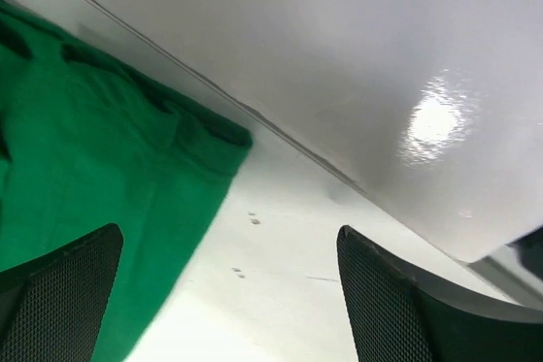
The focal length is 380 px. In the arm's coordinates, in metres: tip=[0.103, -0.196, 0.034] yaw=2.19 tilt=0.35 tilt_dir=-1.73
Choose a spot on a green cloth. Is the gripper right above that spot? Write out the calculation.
Green cloth: at (87, 146)
Where the gripper would land: (242, 194)
Error right in the image ≈ -0.068 m
Error up in the image ≈ 0.018 m
Image right, in the arm's axes = (cos(yaw), sin(yaw)) = (cos(2.19), sin(2.19)) = (-0.580, 0.814)
Image up, in the arm's axes = (-sin(yaw), cos(yaw)) = (-0.814, -0.580)
Move = error right × image right + error up × image up = -0.068 × (-0.580, 0.814) + 0.018 × (-0.814, -0.580) = (0.025, -0.066) m
New position = tip + move = (0.103, -0.196) + (0.025, -0.066) = (0.128, -0.262) m
Distance to move = √(0.025² + (-0.066)²) = 0.071 m
Lined up (within 0.02 m)? 0.071 ≥ 0.02, so no
